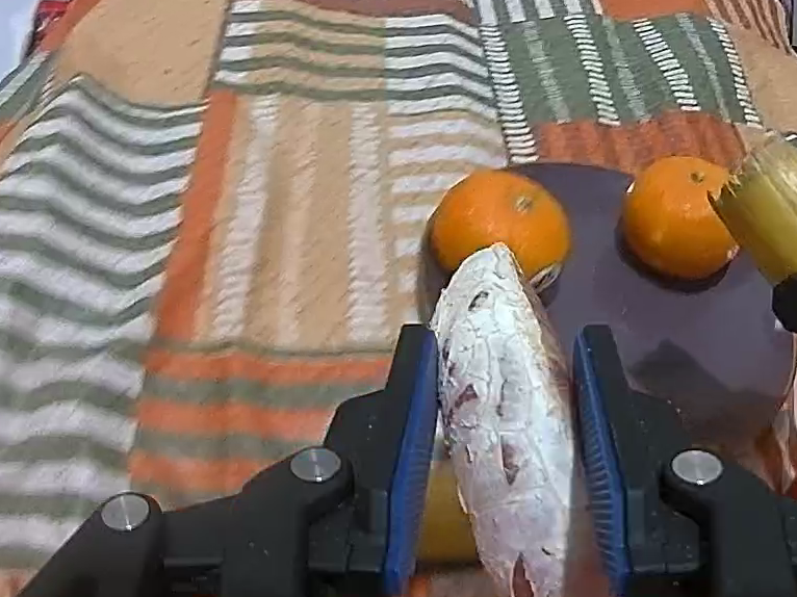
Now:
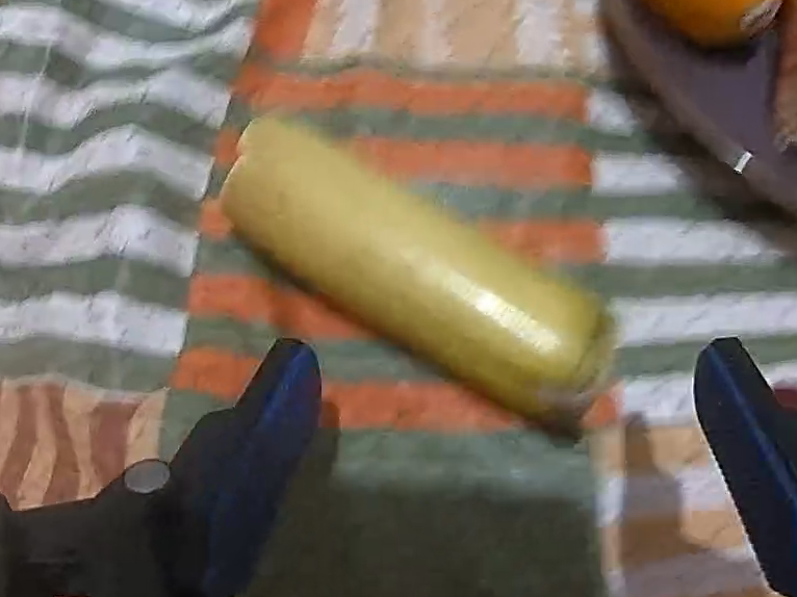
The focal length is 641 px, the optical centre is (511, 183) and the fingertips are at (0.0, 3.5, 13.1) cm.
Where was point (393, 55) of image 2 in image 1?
[257, 339]
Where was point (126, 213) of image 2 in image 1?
[77, 463]
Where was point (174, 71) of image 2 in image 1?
[100, 356]
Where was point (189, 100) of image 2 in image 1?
[113, 379]
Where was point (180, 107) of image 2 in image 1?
[107, 385]
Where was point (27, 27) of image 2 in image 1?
out of view
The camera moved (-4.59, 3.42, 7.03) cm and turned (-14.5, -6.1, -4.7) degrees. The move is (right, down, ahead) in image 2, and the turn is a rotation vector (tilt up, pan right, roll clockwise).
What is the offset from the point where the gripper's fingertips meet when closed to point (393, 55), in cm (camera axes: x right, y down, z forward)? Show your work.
Same point in image 1: (257, 339)
Lens distortion: too large to triangulate
Depth ≈ 20.6 cm
Right of the camera = (x − centre x) × depth / focal length = (393 − 511) × 20.6 / 641 = -3.8 cm
Down from the camera = (y − centre y) × depth / focal length = (55 − 183) × 20.6 / 641 = -4.1 cm
From the fingertips = (right, down, depth) − fingertips = (-3.8, -4.1, 20.6) − (0.0, 3.5, 13.1) = (-3.8, -7.6, 7.5) cm
If I closed now, would that point be between the fingertips? no
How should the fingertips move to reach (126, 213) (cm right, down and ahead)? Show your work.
Same point in image 1: (77, 463)
Lens distortion: too large to triangulate
Depth ≈ 15.2 cm
Right of the camera ≈ -10.5 cm
Down from the camera ≈ 0.8 cm
From the fingertips = (right, down, depth) − fingertips = (-10.5, 0.8, 15.2) − (0.0, 3.5, 13.1) = (-10.5, -2.7, 2.1) cm
If I closed now, would that point be between the fingertips? no
